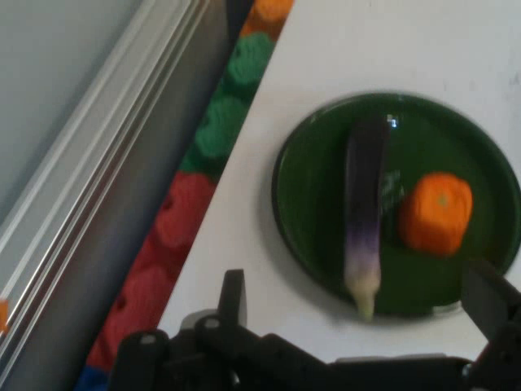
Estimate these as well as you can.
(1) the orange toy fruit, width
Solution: 58 millimetres
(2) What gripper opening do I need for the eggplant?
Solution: 30 millimetres
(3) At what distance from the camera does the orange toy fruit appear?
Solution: 422 millimetres
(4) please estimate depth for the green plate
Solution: 471 millimetres
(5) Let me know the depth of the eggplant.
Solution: 419 millimetres
